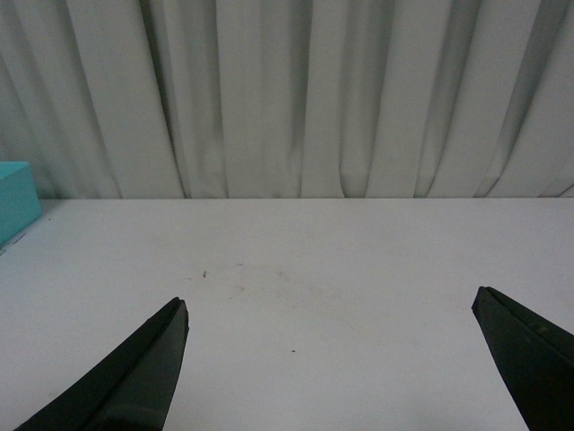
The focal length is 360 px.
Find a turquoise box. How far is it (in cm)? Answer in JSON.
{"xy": [21, 208], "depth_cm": 59.4}
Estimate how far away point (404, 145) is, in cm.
60.7
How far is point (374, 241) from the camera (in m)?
0.589
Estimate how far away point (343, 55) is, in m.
0.535
